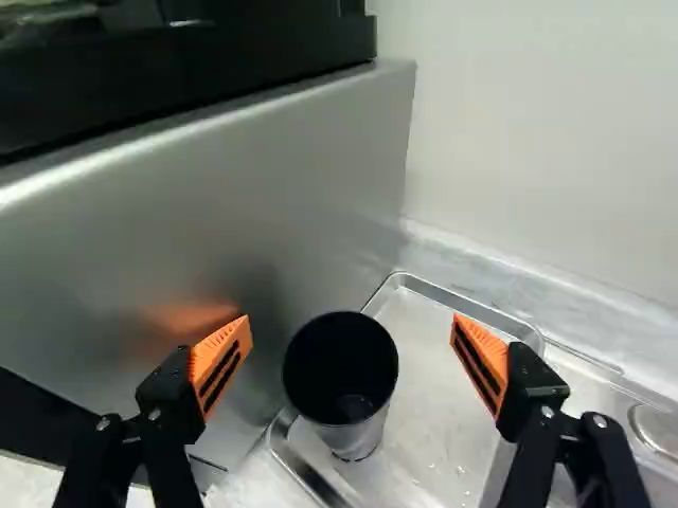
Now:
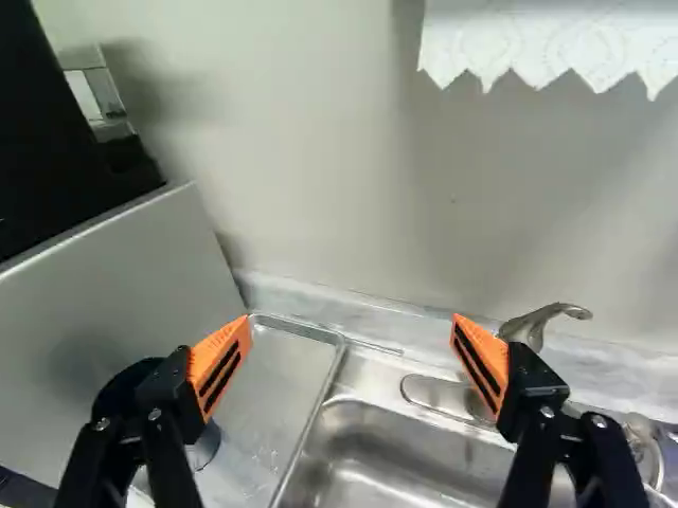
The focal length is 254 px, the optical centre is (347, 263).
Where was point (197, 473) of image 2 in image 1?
[358, 466]
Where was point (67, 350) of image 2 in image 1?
[257, 284]
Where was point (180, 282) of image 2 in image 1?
[367, 213]
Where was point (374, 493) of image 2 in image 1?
out of view
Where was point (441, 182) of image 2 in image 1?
out of view
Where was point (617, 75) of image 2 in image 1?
out of view
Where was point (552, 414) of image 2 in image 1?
on the gripper
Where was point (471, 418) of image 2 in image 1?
out of view
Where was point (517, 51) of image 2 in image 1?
out of view
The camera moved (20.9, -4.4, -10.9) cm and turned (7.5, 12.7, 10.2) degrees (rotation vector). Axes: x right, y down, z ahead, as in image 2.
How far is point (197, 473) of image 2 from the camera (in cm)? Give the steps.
Match in image 1: (358, 466)
Lens distortion: small
With the camera's turn undone = (358, 466) rotated by (-7.5, -12.7, -10.2) degrees = (343, 526)
Shift in x = 343 - 197 = 146 px
Pixels from centre = 343 - 347 = -4 px
Depth = (focal length * move right - pixels from centre * move ahead) / shift = (254 * 20.9 - (-4) * (-10.9)) / 146 = (5308.6 - 43.6) / 146 = 5265 / 146 = 36.1 cm
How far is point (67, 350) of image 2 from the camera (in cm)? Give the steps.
Match in image 1: (257, 284)
Lens distortion: too large to triangulate
Depth ≈ 26.7 cm
